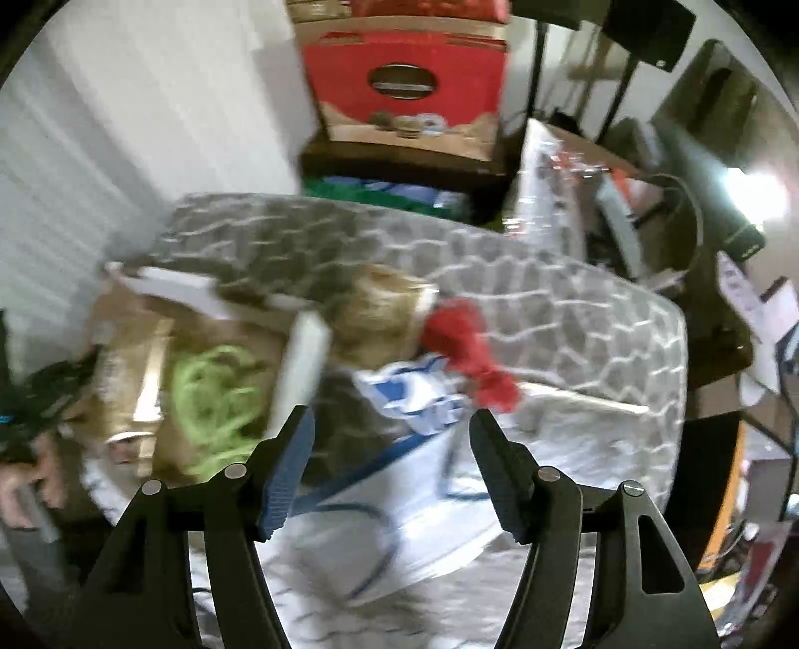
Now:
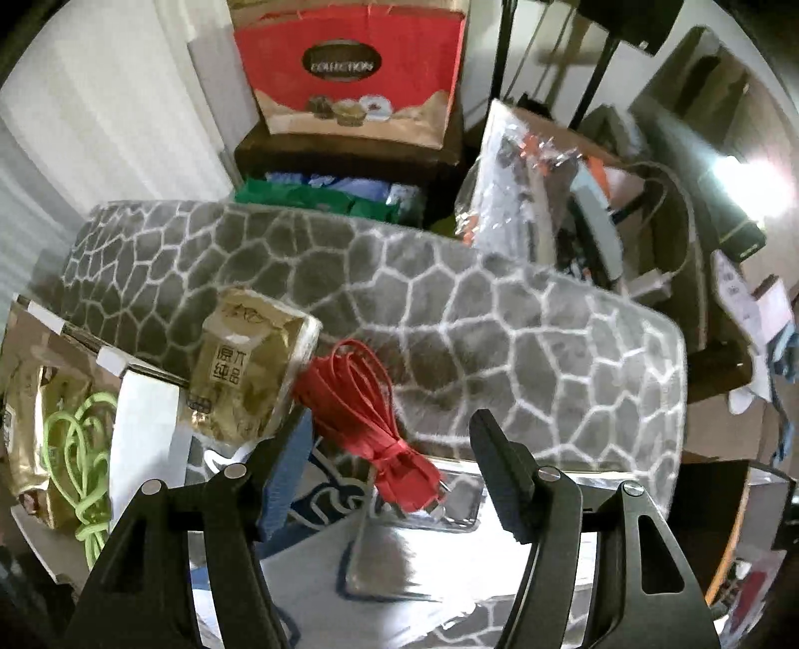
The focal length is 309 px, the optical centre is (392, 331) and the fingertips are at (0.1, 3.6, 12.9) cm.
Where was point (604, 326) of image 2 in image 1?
[620, 302]
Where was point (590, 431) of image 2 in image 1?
[612, 374]
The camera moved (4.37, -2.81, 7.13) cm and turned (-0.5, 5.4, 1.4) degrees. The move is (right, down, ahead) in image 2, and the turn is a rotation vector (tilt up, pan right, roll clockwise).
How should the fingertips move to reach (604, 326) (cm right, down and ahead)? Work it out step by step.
In image 1: (620, 302)
Lens distortion: too large to triangulate
Depth ≈ 16.2 cm
Right of the camera ≈ 13.5 cm
Down from the camera ≈ -0.3 cm
Offset = (right, down, depth) − fingertips = (13.5, -0.3, 16.2) − (0.1, 3.6, 12.9) = (13.4, -3.9, 3.3) cm
Between the fingers? no
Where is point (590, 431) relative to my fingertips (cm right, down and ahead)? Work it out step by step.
In image 1: (612, 374)
Lens distortion: too large to triangulate
Depth ≈ 14.3 cm
Right of the camera ≈ 11.3 cm
Down from the camera ≈ 5.8 cm
Offset = (right, down, depth) − fingertips = (11.3, 5.8, 14.3) − (0.1, 3.6, 12.9) = (11.2, 2.2, 1.4) cm
Between the fingers? no
